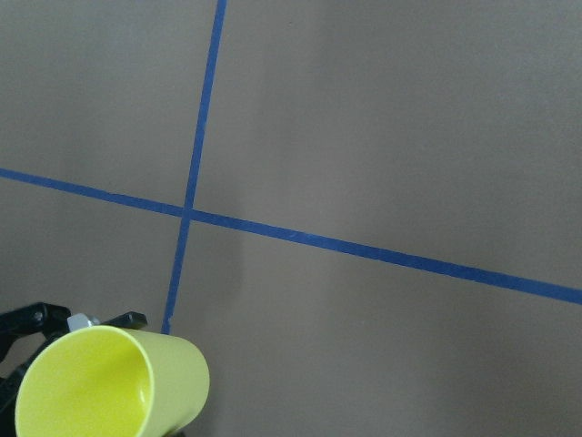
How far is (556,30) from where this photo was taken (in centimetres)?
30.0

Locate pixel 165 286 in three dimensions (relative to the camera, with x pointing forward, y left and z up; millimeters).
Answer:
(403, 121, -67)

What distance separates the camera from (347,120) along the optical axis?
0.350 m

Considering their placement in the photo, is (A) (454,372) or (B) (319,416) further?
(B) (319,416)

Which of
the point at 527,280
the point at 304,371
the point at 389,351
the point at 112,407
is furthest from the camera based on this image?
the point at 304,371

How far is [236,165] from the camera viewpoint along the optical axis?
0.383 meters

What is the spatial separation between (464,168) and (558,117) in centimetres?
7.1

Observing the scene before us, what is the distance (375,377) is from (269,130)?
0.738 ft

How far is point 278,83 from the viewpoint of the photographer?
0.372m

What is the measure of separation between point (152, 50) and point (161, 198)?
151 millimetres

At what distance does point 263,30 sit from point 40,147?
284 millimetres

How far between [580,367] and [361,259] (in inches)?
6.56

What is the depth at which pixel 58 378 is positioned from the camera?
8.90 inches

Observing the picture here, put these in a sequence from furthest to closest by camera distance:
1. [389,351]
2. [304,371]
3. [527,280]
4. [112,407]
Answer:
1. [304,371]
2. [389,351]
3. [527,280]
4. [112,407]

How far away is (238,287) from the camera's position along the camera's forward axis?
377 mm

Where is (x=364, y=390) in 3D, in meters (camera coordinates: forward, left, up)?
(0.335, -0.058, -0.138)

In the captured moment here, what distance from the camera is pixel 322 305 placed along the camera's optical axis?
0.350 m

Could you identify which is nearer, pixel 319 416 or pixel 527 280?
pixel 527 280

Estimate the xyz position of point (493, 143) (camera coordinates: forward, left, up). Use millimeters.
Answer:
(311, -150, 55)

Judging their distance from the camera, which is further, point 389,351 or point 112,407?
point 389,351

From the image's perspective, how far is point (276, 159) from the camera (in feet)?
1.212

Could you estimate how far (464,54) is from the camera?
321 mm

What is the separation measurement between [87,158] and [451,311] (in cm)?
38.3
